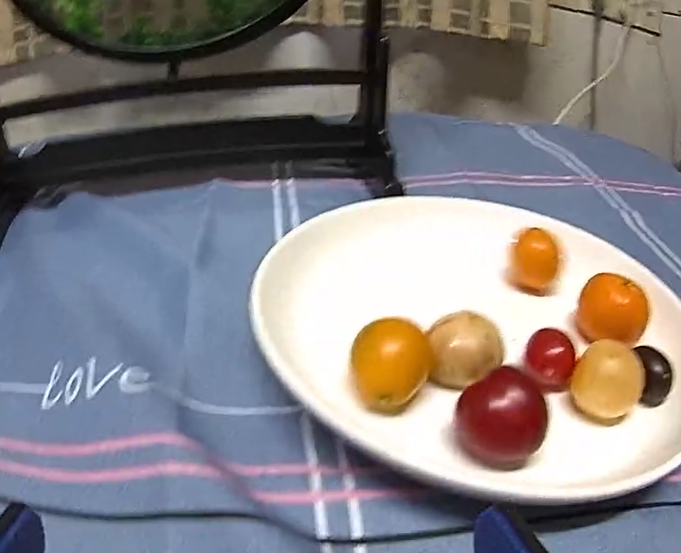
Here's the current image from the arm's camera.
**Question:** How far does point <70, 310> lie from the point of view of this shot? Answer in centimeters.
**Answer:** From the viewpoint of this photo, point <70, 310> is 29.7 cm away.

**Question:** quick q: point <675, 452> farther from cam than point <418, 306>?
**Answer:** no

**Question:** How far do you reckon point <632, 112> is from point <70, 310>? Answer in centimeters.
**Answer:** Point <632, 112> and point <70, 310> are 133.3 cm apart.

